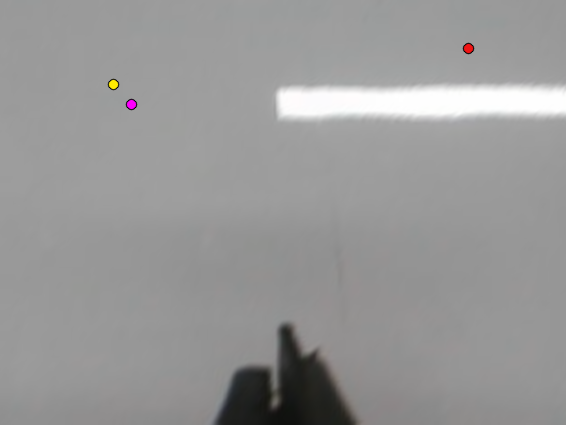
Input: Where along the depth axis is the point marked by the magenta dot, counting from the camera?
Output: Approx. 31.7 centimetres.
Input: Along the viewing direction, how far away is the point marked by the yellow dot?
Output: Approx. 31.7 centimetres.
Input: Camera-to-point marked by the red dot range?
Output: Approx. 30.7 centimetres.
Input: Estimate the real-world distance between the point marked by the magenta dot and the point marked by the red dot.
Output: Approx. 12.0 centimetres.
